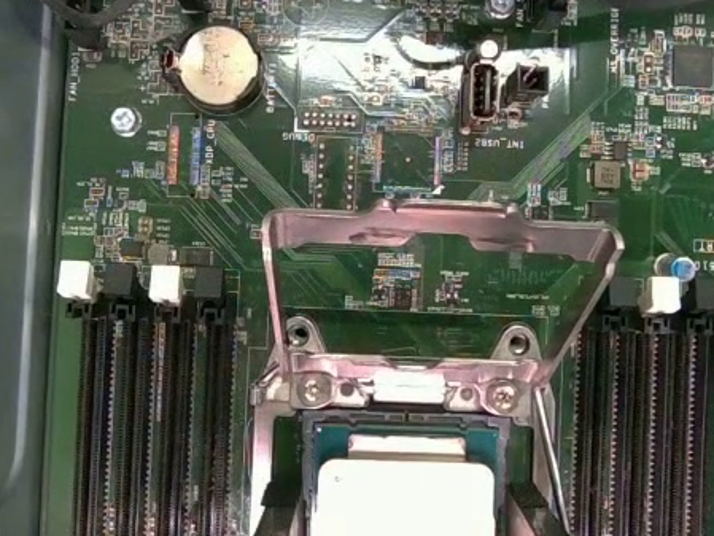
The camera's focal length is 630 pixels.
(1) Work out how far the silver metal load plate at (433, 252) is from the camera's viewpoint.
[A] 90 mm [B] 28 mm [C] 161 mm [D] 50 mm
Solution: C
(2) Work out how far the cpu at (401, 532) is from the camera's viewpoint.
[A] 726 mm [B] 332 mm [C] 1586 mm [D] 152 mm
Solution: D
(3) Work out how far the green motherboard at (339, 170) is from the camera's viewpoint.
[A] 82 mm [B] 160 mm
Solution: B
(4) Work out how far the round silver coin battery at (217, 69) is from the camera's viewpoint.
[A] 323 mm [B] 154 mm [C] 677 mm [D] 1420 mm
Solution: B
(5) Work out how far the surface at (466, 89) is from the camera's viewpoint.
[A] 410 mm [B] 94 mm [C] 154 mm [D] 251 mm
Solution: C
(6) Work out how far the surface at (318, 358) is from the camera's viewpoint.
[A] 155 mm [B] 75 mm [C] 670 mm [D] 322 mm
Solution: A
